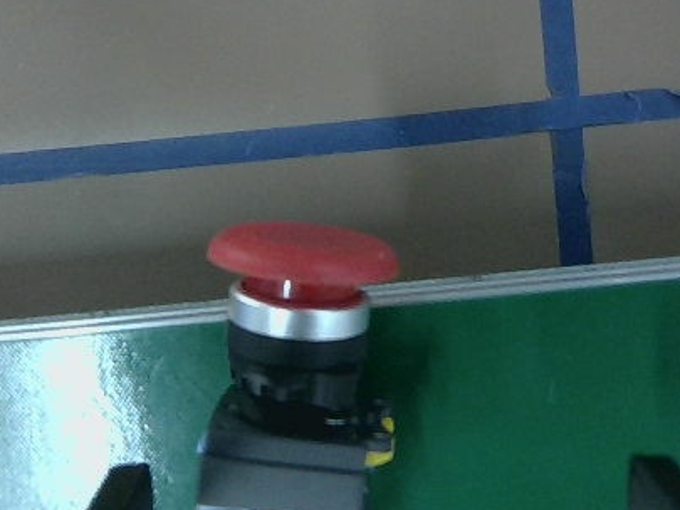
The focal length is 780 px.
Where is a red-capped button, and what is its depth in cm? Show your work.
Pixel: (292, 262)
Endpoints: (211, 260), (397, 269)
Size in the image = sqrt((397 - 211)^2 + (269 - 260)^2) = 186 px
Real size: about 4.2 cm
Depth = focal length * real size / size in the image = 780 * 4.2 / 186 = 17.6 cm
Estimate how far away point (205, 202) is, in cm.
25.2
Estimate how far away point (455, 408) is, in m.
0.180
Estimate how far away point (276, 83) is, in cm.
25.0
